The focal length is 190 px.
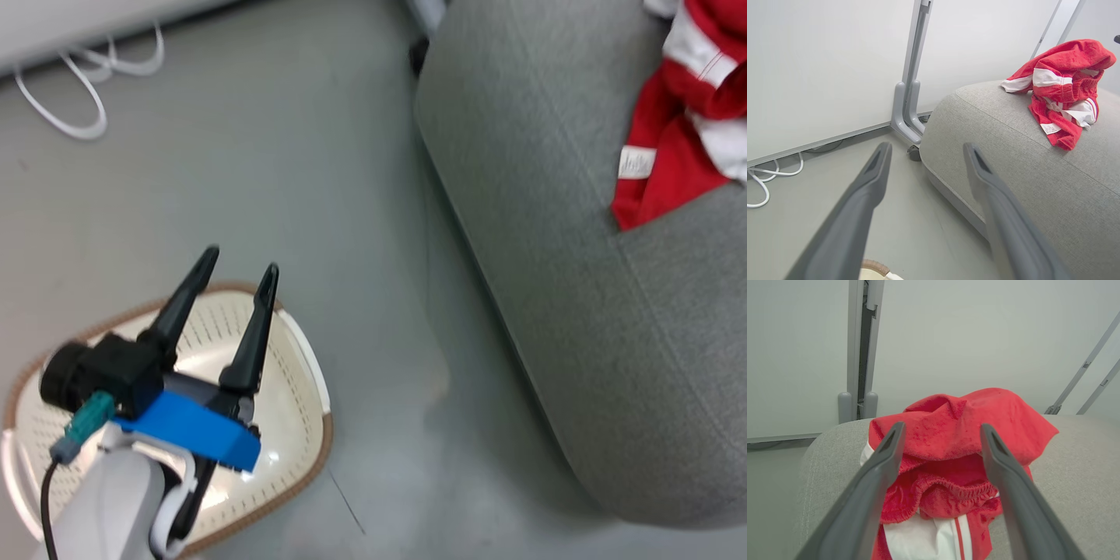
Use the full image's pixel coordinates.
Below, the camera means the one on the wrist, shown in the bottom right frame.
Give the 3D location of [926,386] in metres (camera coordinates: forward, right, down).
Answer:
(0.694, -0.025, -0.122)

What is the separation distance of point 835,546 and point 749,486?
2.349 ft

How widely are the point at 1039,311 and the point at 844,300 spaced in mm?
623

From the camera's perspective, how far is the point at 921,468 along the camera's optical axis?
0.183 meters

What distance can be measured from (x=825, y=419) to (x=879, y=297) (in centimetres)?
40.7

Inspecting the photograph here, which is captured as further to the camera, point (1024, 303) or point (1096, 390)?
point (1096, 390)

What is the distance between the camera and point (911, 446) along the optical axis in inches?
6.70

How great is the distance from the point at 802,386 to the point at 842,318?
0.221 metres

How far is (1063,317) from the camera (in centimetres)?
69.4

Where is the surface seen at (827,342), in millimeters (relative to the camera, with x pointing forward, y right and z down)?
(491, -269, -198)

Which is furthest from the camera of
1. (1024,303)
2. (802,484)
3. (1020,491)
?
(1024,303)

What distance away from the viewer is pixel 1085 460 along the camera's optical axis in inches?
14.91

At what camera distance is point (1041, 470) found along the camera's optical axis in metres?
0.327

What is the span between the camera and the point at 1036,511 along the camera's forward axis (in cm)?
6.0

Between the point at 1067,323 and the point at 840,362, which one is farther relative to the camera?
the point at 1067,323

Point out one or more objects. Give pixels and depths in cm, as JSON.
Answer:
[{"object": "seat", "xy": [1085, 482], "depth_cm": 32.4}, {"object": "clothing", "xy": [961, 443], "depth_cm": 15.2}]

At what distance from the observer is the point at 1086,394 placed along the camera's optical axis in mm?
956

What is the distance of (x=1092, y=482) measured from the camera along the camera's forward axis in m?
0.328
